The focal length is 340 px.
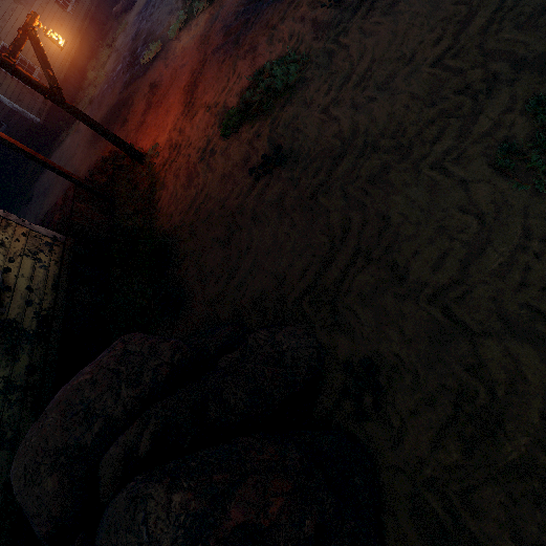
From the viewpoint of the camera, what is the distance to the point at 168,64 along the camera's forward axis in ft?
31.4

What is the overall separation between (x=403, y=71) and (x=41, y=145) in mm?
17608

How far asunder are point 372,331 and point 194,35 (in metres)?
9.88

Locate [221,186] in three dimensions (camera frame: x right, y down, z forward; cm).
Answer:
(-88, -148, 558)

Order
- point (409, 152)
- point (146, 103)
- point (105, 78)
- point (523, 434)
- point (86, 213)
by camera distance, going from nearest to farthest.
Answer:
1. point (523, 434)
2. point (409, 152)
3. point (86, 213)
4. point (146, 103)
5. point (105, 78)

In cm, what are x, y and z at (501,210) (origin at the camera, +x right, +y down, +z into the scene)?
(192, -54, 296)

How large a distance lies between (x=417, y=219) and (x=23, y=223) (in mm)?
6231

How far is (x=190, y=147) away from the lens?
22.2 ft

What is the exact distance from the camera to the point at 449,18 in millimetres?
4036

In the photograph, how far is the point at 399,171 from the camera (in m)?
3.66

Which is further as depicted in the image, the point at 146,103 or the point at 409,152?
the point at 146,103

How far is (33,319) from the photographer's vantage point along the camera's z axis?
4.92 metres

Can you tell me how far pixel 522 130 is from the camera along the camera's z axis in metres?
3.07

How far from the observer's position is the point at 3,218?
5395 millimetres

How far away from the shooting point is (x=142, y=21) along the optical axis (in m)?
13.7

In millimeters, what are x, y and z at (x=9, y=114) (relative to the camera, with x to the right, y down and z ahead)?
(-11518, -6942, 13812)

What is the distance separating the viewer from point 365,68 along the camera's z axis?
4543mm

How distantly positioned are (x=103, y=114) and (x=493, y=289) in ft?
44.6

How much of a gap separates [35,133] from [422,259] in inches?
721

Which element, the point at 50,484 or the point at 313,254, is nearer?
the point at 50,484

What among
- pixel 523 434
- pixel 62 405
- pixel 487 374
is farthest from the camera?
pixel 62 405

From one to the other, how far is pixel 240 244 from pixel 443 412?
123 inches
